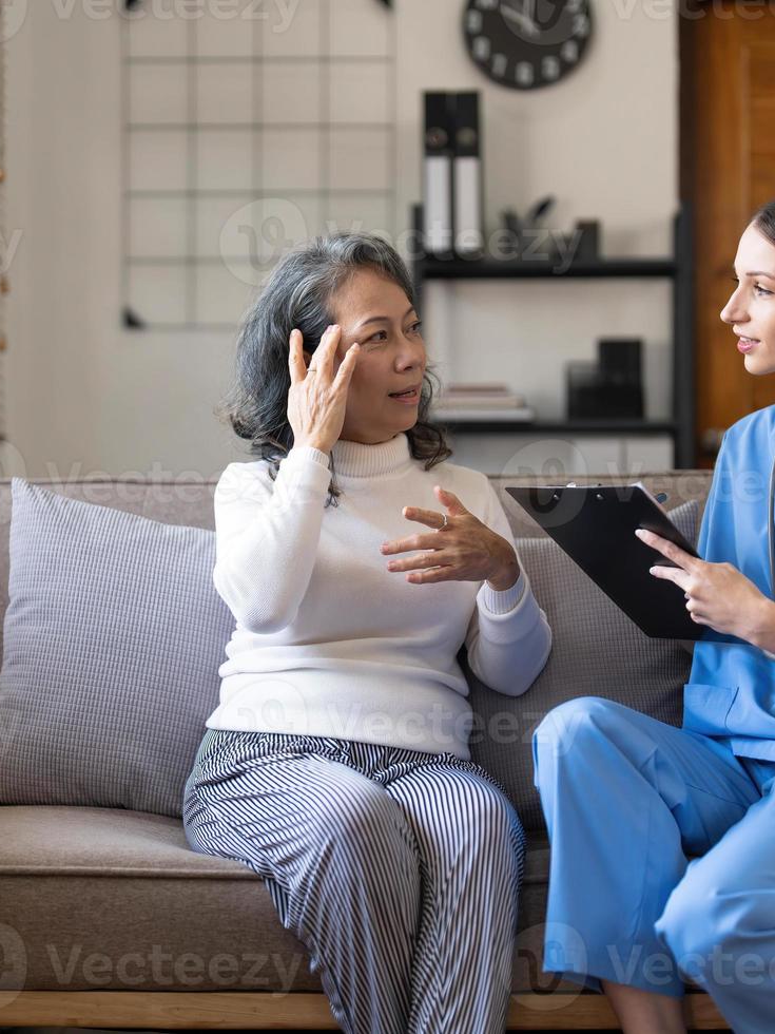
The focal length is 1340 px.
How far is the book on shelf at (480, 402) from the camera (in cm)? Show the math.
Endpoints: (434, 401), (524, 401)
Real size ≈ 24.2 cm
Apparent size = 524 − 434 = 90 px
Distance from the camera = focal length × real size / apparent size = 1340 × 24.2 / 90 = 360.3 cm
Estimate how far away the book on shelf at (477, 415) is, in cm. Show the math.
Endpoints: (433, 415), (533, 414)
Real size ≈ 27.0 cm
Apparent size = √((533 − 433)² + (415 − 414)²) = 100 px
Distance from the camera = focal length × real size / apparent size = 1340 × 27.0 / 100 = 361.8 cm
